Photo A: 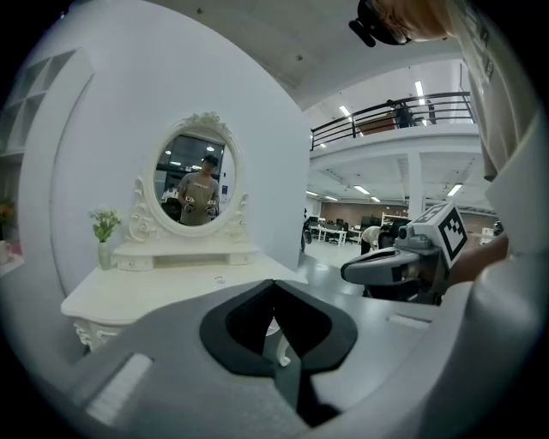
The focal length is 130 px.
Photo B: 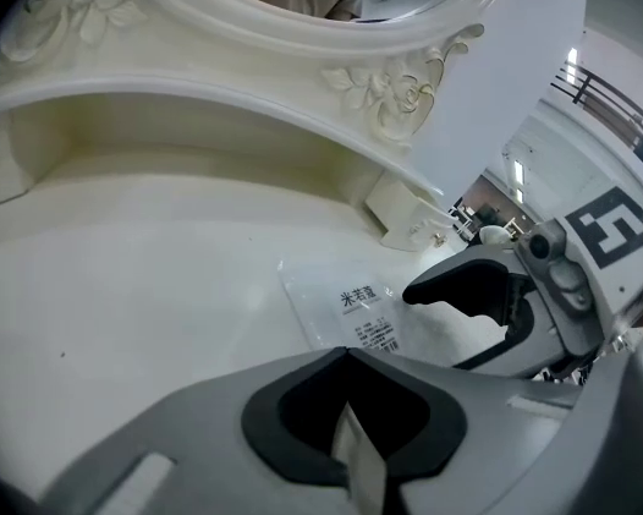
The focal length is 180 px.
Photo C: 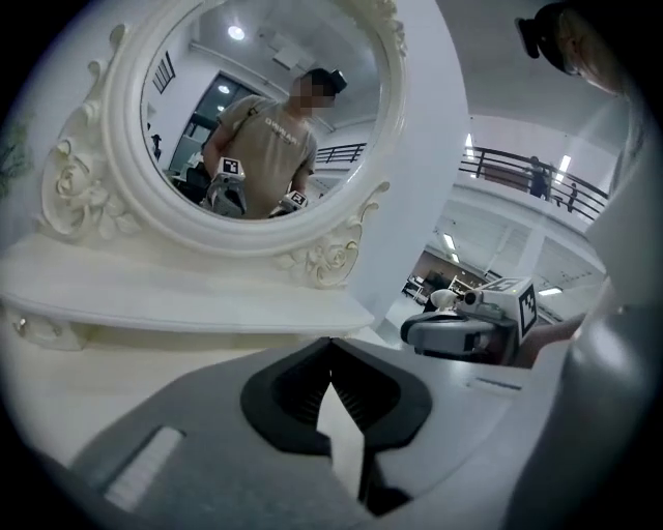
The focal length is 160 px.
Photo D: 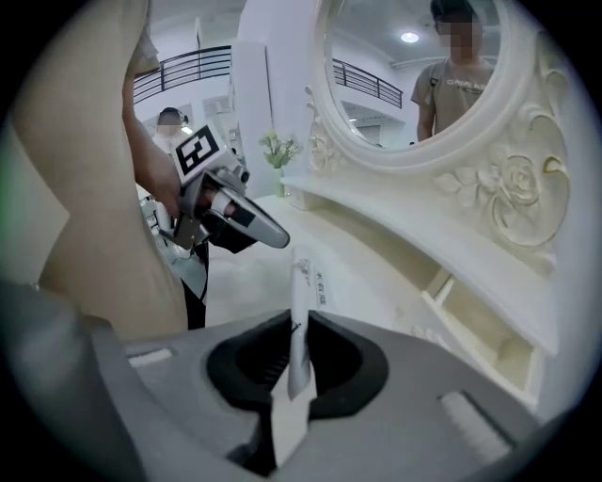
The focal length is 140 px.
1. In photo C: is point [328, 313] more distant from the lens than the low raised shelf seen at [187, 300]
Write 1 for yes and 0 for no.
1
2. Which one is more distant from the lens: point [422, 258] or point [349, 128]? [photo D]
point [349, 128]
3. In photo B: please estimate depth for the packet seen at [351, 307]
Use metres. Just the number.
0.14
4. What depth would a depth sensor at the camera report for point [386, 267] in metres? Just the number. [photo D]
0.27
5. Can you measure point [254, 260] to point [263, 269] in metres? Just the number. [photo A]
0.09
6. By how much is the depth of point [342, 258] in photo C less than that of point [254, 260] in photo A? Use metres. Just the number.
0.37
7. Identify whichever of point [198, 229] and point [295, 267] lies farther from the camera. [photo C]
point [295, 267]
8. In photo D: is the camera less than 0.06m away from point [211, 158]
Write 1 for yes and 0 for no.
0
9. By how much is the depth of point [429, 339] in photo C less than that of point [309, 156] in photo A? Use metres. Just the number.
1.03
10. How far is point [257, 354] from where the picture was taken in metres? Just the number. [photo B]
0.09
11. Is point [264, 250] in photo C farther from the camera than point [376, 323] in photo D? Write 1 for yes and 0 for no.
1
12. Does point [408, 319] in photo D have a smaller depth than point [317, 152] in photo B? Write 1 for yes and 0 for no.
1
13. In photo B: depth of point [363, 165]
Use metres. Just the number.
0.25
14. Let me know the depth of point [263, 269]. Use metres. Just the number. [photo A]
0.69
